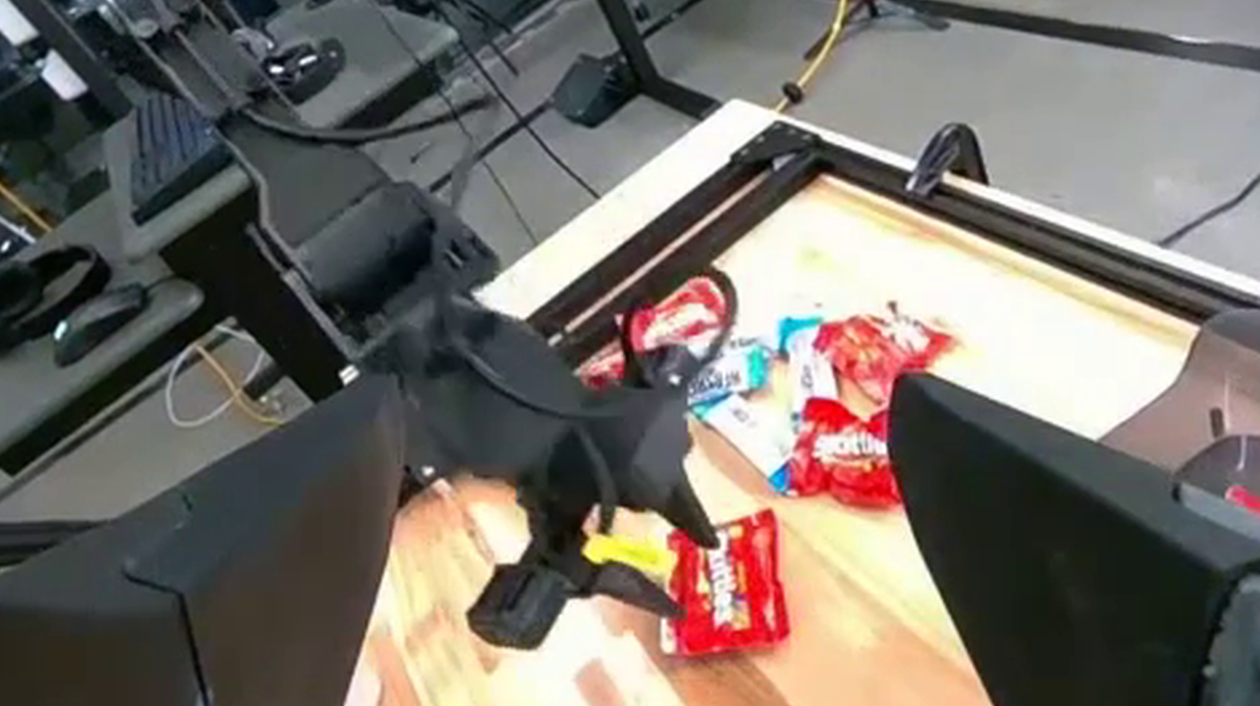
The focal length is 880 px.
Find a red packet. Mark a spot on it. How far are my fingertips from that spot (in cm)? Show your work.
Where the fingertips would meet: at (660, 408), depth ≈ 10.9 cm
Red packet: at (842, 465), depth ≈ 52.0 cm
Ahead = object depth − fingertip depth = 52.0 − 10.9 = 41.1 cm
Right of the fingertips ≈ 14.9 cm
Down from the fingertips ≈ 10.5 cm
Total distance = √(ahead² + right² + down²) = √(41.1² + 14.9² + 10.5²) = 45.0 cm
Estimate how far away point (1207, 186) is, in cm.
162.5
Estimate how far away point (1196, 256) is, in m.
1.528
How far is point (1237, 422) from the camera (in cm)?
43.7
